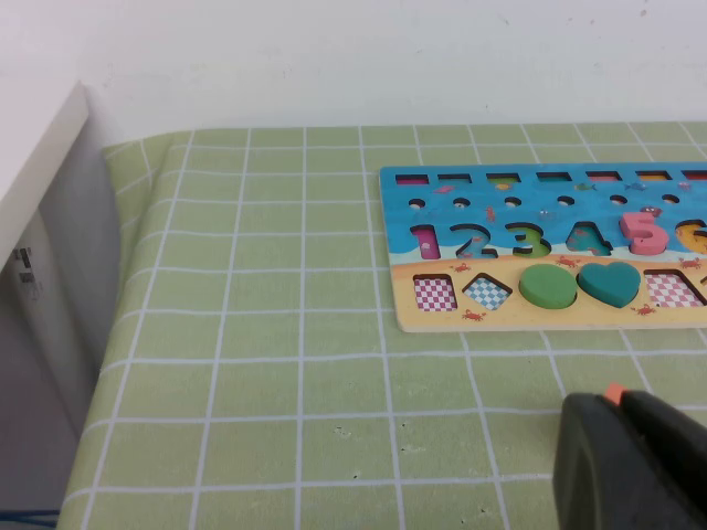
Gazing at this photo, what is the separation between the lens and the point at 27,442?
76.1 centimetres

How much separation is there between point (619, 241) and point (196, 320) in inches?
11.51

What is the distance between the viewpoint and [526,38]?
0.571m

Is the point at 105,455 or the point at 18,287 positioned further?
the point at 18,287

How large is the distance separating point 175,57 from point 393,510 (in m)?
0.420

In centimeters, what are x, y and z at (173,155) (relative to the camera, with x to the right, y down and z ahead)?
(-15.3, -9.8, 56.6)

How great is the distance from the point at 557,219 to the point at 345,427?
0.239 metres

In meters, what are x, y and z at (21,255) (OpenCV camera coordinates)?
(-0.292, -0.014, 0.592)

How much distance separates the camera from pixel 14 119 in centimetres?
52.3

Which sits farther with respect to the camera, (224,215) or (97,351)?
(97,351)

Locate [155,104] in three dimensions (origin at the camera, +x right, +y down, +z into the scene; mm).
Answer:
(-175, -146, 590)

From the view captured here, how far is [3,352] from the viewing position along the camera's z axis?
0.682 metres

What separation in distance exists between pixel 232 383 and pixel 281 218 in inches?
6.32

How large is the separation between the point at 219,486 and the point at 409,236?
222mm

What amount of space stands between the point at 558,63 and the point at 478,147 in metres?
0.101

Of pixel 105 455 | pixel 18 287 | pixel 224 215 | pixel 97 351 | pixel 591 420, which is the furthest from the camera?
pixel 97 351

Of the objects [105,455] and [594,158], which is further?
[594,158]

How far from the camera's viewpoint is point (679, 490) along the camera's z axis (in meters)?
0.082

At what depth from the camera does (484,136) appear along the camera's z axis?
59.5 centimetres

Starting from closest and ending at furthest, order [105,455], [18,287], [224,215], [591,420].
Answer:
[591,420] → [105,455] → [224,215] → [18,287]

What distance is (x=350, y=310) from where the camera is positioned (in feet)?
1.383

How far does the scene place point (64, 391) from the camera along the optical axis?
0.703 m

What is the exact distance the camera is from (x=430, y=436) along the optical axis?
349 millimetres
